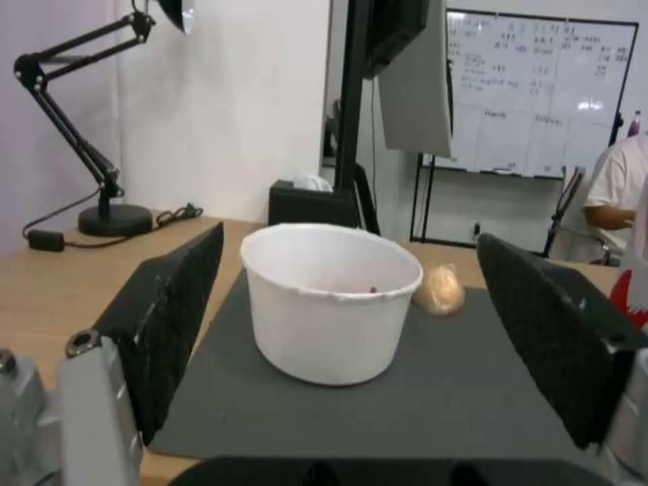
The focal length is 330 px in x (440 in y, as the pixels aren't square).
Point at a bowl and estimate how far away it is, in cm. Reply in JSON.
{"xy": [331, 300], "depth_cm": 31.5}
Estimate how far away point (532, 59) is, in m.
2.734
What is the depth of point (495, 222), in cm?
320.6
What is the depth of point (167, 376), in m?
0.087
